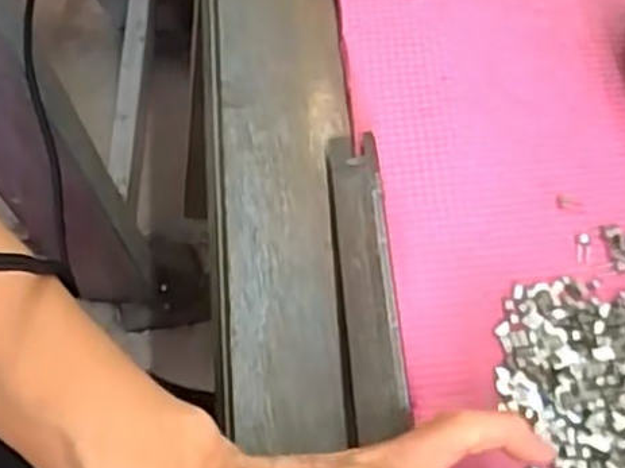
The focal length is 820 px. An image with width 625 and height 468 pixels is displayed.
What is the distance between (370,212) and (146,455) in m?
0.132

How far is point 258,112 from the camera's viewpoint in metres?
0.374

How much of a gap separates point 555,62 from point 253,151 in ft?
0.489

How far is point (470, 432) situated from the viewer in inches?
11.56

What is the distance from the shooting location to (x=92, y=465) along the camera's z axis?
0.904 feet

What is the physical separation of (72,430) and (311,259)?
0.122m

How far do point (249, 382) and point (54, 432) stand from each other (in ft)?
0.276

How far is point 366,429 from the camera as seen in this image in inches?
12.12

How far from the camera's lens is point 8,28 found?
24.06 inches

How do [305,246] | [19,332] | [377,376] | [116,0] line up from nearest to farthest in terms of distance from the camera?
[19,332]
[377,376]
[305,246]
[116,0]

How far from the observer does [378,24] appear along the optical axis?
0.383 m

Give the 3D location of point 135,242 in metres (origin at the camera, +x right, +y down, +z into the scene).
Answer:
(-0.204, 0.008, 0.935)

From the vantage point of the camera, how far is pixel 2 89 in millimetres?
636

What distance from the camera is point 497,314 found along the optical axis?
350 millimetres

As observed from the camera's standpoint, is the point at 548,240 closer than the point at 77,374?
No

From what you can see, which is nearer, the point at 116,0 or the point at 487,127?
the point at 487,127

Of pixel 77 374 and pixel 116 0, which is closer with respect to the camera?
pixel 77 374

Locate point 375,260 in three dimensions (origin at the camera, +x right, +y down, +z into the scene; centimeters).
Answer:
(2.4, 1.0, 34.2)

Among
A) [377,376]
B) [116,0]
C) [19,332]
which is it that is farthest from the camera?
[116,0]

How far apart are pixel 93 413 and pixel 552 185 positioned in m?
0.215

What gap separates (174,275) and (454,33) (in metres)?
0.736

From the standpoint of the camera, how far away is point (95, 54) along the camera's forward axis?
46.16 inches

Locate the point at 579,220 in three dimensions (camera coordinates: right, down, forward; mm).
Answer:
(112, -8, 370)
